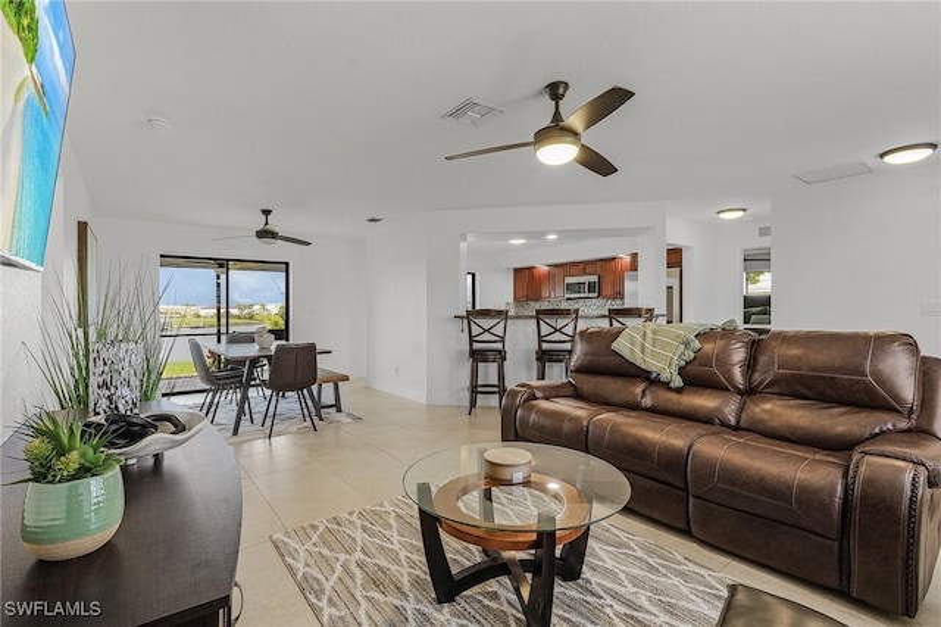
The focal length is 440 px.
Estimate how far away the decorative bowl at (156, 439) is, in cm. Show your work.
Opposite edges: (129, 462), (199, 412)
True size ≈ 24.6 cm
Apparent size = √((199 - 129)² + (462 - 412)²) = 86 px
Distance = focal length × true size / apparent size = 440 × 24.6 / 86 = 125.9 cm
